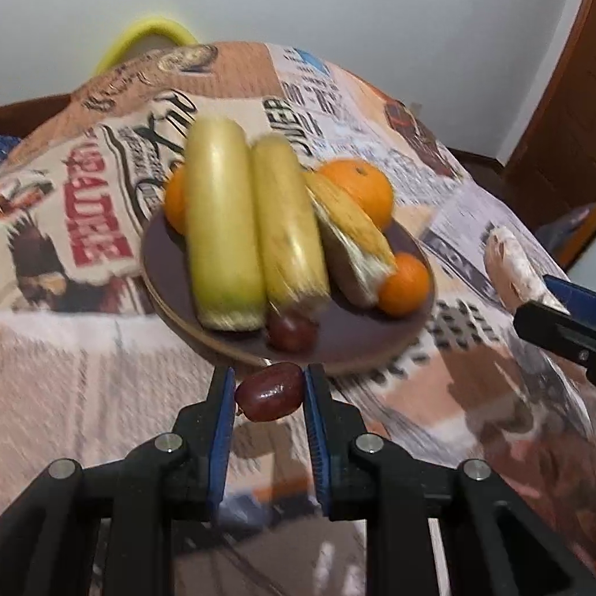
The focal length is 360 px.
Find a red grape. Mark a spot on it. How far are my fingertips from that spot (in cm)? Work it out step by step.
Where the fingertips would meet: pixel (271, 378), depth ≈ 13.1 cm
Red grape: pixel (271, 391), depth ≈ 11.7 cm
Forward = object depth - fingertip depth = 11.7 - 13.1 = -1.4 cm
Right of the fingertips ≈ 0.0 cm
Down from the fingertips ≈ 0.1 cm
Total distance = √(forward² + right² + down²) = √((-1.4)² + 0.0² + 0.1²) = 1.4 cm
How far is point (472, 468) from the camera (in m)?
0.065
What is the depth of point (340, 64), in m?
1.312
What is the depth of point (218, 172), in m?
0.173
